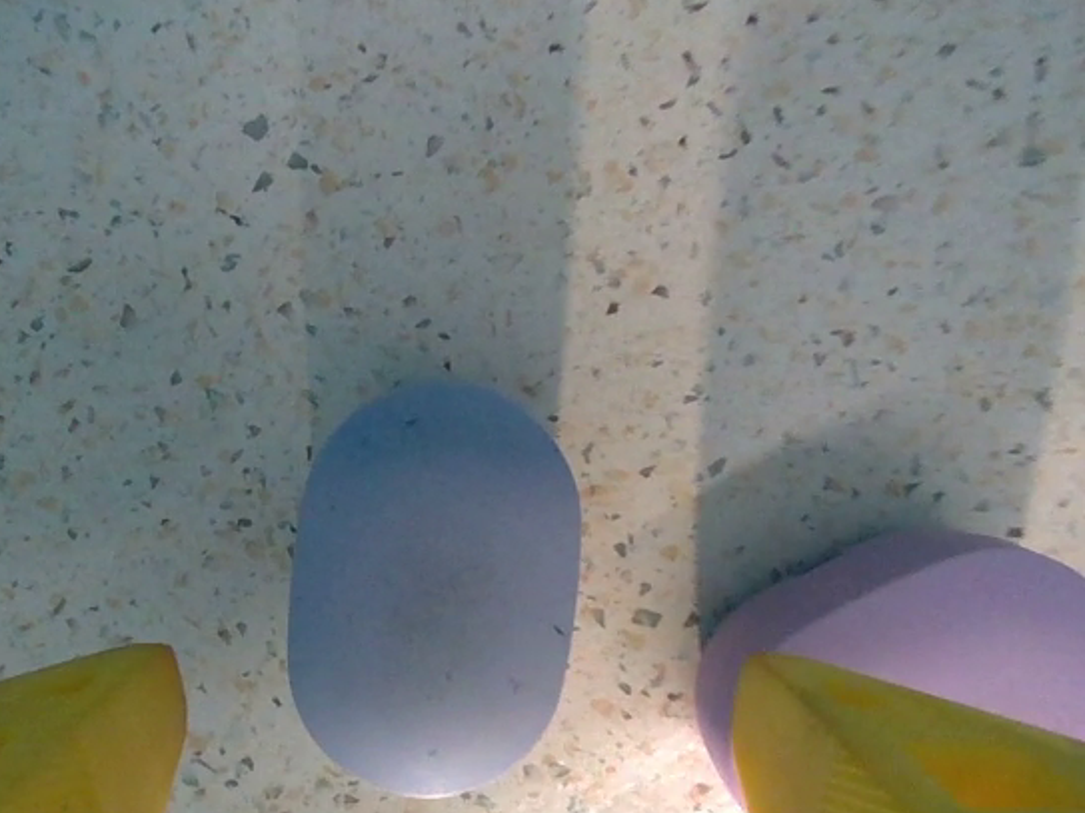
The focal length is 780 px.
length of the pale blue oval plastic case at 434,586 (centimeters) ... 5.8
